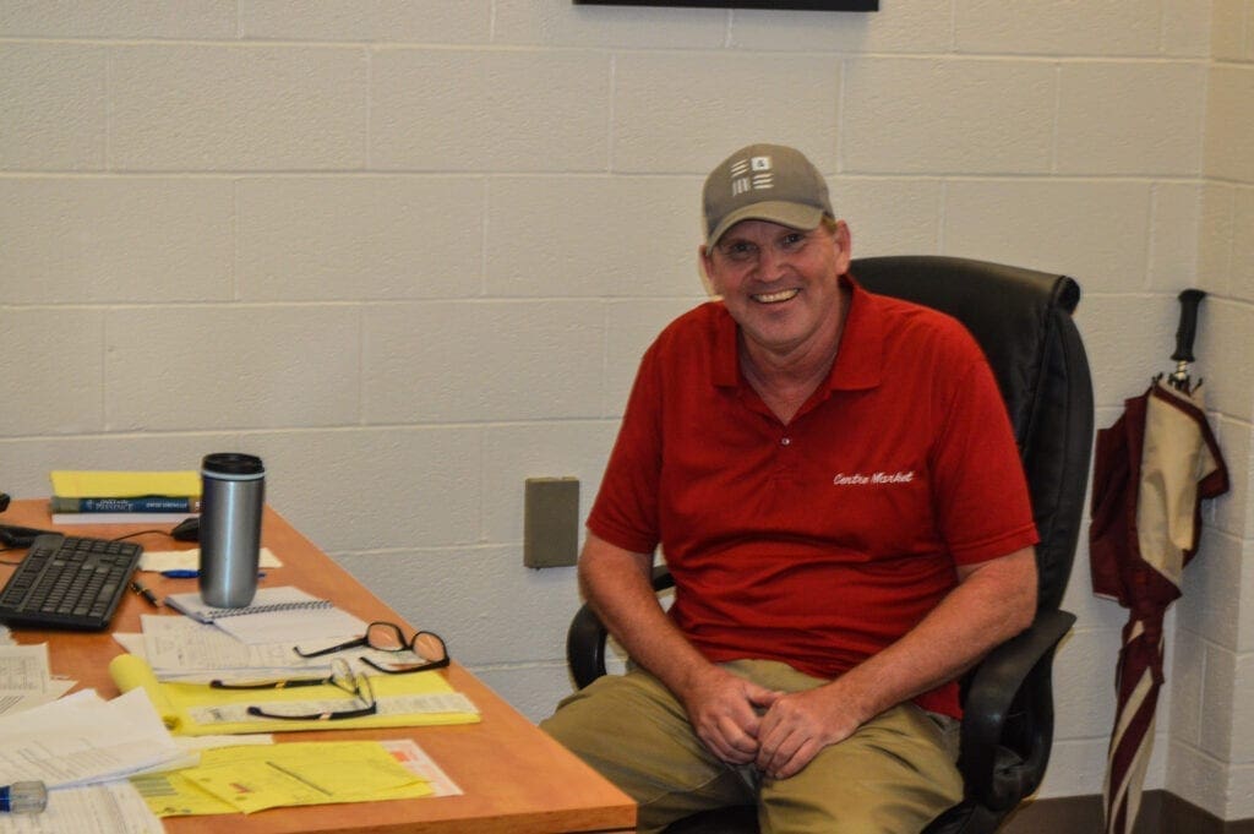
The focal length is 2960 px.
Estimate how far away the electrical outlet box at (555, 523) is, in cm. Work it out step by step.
Edges: (552, 476), (551, 569)
Real size across the view: about 15.5 cm
Size in the image = sqrt((552 - 551)^2 + (569 - 476)^2) = 93 px
Depth = focal length * real size / size in the image = 2960 * 15.5 / 93 = 493.3 cm
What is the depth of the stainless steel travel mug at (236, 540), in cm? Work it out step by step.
Edges: (234, 452), (229, 609)
Real size across the view: about 21.1 cm
Size in the image = sqrt((234 - 229)^2 + (609 - 452)^2) = 157 px
Depth = focal length * real size / size in the image = 2960 * 21.1 / 157 = 397.8 cm
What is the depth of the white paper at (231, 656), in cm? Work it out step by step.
Edges: (138, 644), (328, 664)
Real size across the view: about 24.5 cm
Size in the image = sqrt((328 - 138)^2 + (664 - 644)^2) = 191 px
Depth = focal length * real size / size in the image = 2960 * 24.5 / 191 = 379.7 cm
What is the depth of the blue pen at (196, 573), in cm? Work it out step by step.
Edges: (160, 573), (265, 573)
Real size across the view: about 14.6 cm
Size in the image = 265 - 160 = 105 px
Depth = focal length * real size / size in the image = 2960 * 14.6 / 105 = 411.6 cm
